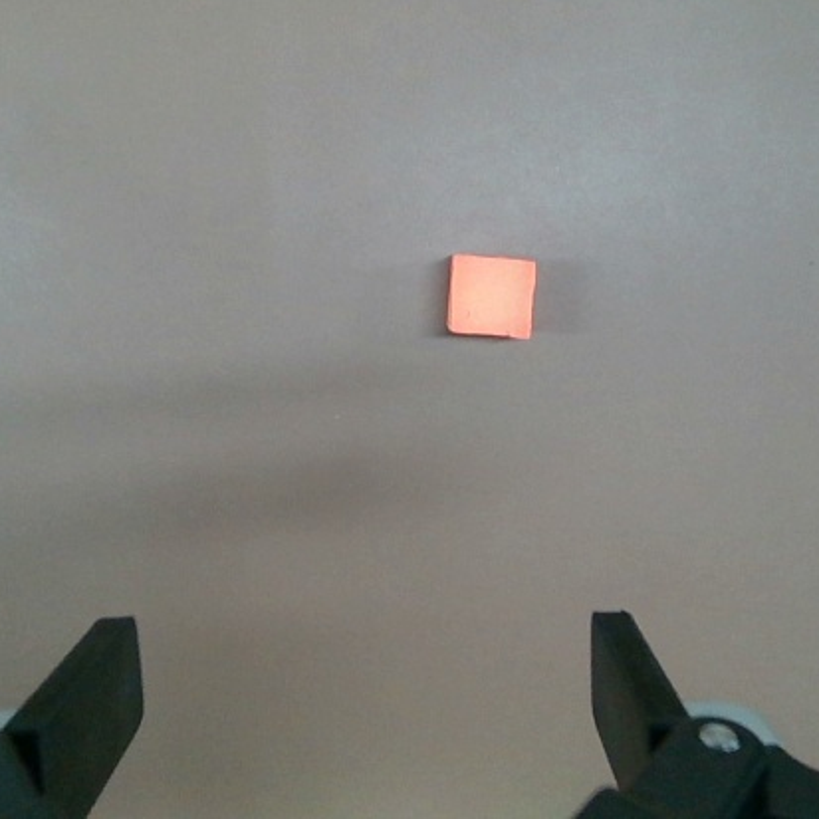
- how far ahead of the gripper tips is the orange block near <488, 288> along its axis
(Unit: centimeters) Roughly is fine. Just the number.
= 44
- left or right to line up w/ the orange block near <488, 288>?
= right
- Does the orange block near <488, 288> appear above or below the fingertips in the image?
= above
